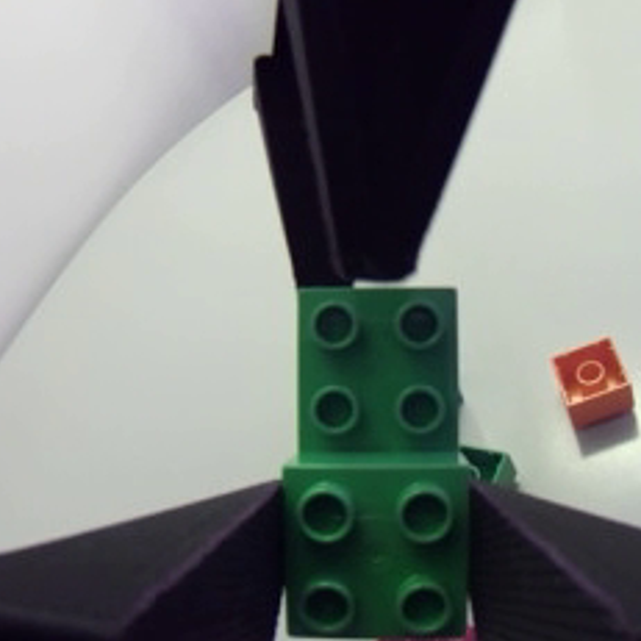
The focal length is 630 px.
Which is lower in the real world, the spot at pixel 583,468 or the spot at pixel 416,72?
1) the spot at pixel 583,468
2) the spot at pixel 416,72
1) the spot at pixel 583,468
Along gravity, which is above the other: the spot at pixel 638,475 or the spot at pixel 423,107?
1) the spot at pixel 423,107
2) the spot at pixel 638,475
1) the spot at pixel 423,107
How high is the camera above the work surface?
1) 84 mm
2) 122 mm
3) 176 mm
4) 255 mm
4) 255 mm
